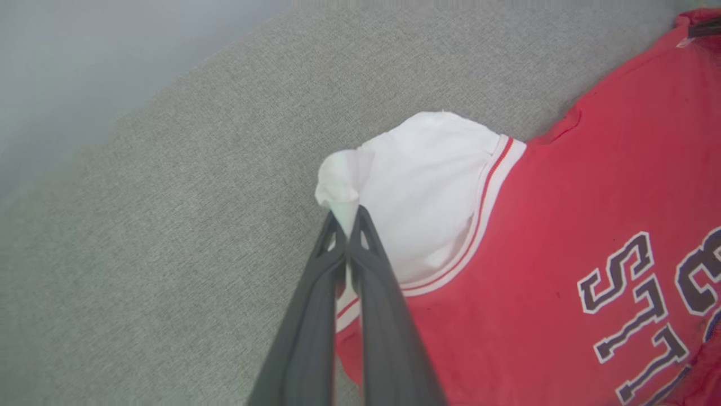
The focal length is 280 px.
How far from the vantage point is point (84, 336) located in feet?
0.526

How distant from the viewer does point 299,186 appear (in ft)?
0.615

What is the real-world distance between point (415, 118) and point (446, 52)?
72mm

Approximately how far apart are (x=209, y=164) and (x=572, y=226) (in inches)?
10.18

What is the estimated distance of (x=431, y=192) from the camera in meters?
0.185

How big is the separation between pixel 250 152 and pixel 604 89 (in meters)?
0.278

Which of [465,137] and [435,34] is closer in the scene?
[465,137]

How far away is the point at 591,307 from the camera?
17.8cm

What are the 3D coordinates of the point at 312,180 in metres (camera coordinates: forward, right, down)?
(0.188, -0.033, -0.008)

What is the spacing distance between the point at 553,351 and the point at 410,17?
0.891 feet

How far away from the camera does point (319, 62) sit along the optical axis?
217mm

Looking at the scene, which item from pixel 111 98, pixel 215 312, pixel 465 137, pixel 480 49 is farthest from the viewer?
pixel 111 98

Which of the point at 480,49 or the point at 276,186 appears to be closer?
the point at 276,186

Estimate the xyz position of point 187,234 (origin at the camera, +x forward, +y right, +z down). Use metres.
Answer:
(0.178, -0.114, 0.028)

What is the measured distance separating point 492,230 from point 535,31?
0.180 metres

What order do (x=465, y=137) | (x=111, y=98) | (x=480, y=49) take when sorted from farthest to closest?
1. (x=111, y=98)
2. (x=480, y=49)
3. (x=465, y=137)

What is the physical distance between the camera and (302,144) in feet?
0.643

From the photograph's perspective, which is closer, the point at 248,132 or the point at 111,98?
the point at 248,132

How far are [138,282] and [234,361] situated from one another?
80mm

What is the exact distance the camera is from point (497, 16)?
234mm

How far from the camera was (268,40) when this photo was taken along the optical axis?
0.225m

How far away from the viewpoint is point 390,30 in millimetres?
228

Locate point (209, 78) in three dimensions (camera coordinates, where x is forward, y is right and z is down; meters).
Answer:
(0.214, -0.119, -0.090)
